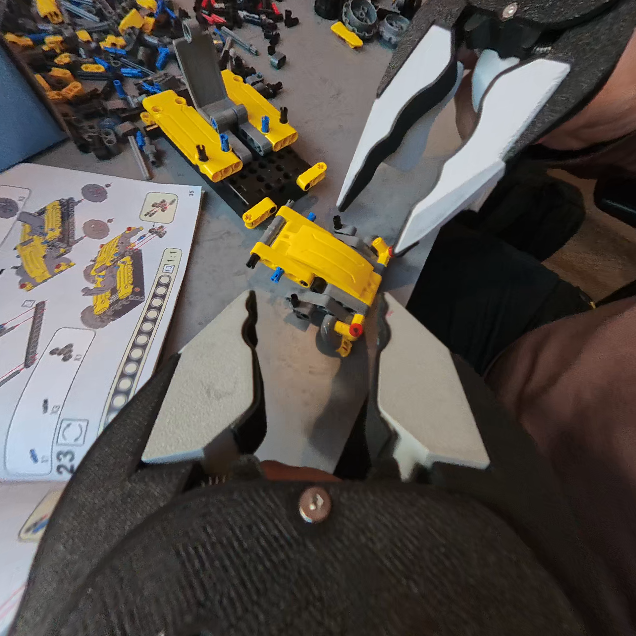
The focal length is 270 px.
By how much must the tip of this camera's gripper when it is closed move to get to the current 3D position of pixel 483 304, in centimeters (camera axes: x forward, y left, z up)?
(17.2, -20.1, 0.2)

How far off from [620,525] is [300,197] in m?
0.294

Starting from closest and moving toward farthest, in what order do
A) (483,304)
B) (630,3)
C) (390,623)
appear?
(390,623), (630,3), (483,304)

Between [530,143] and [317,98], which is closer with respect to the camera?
[530,143]

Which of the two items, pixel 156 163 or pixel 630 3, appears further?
pixel 156 163

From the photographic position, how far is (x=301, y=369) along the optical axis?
16.3cm

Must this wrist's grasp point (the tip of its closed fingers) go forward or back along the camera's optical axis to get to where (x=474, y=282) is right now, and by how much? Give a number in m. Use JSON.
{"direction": "forward", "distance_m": 0.180}

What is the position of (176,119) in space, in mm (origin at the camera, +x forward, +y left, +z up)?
(170, 90, 127)

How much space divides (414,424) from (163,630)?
0.191 ft

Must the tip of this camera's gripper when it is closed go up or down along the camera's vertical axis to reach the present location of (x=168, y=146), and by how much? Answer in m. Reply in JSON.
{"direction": "up", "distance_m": 0.115}

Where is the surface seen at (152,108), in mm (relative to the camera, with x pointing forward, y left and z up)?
(171, 106, 134)

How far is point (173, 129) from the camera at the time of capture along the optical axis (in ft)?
0.549

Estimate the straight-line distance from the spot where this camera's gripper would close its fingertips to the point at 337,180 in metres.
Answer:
0.120

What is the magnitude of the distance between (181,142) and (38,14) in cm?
21.3

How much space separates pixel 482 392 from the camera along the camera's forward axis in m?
0.077

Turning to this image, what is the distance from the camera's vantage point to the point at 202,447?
6.3cm

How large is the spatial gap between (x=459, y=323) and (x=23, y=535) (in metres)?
0.369

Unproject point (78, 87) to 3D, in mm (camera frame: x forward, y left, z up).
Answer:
(199, 178, 172)

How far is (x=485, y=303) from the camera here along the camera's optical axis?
324mm

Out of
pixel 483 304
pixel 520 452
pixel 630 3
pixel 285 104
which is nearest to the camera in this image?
pixel 520 452

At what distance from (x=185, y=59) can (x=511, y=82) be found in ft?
0.574

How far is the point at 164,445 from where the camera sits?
0.064 meters

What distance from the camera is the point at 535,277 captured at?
1.117 feet

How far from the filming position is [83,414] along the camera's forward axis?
0.126m

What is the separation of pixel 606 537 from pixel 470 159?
0.782 feet

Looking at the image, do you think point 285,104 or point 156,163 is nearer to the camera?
point 156,163

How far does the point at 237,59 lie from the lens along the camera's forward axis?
0.237 m
